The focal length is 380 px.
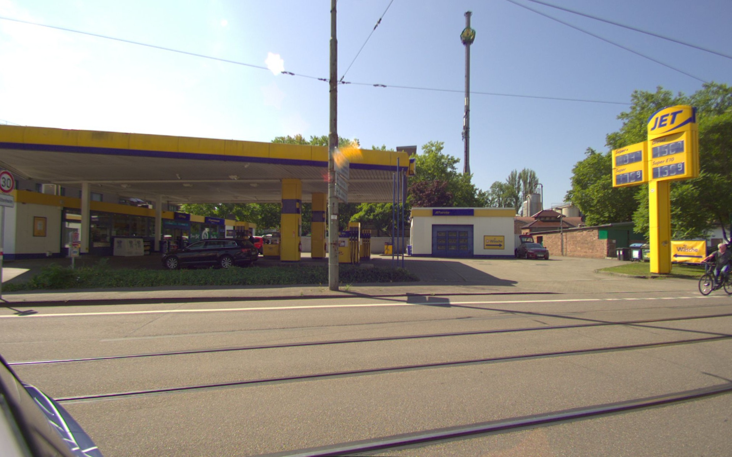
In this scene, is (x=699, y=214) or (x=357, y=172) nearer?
(x=357, y=172)

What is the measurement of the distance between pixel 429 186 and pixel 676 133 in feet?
127

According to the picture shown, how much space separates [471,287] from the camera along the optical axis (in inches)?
511

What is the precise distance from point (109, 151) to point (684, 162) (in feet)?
81.9

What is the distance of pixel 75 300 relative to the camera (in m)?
9.80

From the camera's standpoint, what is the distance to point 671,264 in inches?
734

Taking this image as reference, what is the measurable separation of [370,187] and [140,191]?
16.1 metres

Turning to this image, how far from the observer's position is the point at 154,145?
15.3m

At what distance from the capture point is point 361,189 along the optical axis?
25436 mm

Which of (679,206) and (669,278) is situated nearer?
(669,278)

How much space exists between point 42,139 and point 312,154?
1020 cm

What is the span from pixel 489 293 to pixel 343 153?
253 inches

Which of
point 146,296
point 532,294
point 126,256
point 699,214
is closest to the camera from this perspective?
point 146,296

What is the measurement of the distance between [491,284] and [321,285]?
620 centimetres

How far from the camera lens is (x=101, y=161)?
55.4 feet

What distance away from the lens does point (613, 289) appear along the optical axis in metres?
13.3

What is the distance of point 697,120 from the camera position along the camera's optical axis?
1749cm

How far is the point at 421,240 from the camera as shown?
35253 millimetres

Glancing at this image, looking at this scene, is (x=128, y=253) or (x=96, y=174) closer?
(x=96, y=174)

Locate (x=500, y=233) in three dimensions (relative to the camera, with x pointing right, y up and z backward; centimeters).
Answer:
(1273, -54, -3449)

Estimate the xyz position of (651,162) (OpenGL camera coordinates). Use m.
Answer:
(14.56, 3.16, -19.03)

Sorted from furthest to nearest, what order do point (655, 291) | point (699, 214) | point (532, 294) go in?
point (699, 214) > point (655, 291) > point (532, 294)

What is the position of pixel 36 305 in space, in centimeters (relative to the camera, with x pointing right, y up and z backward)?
(-814, -191, -956)
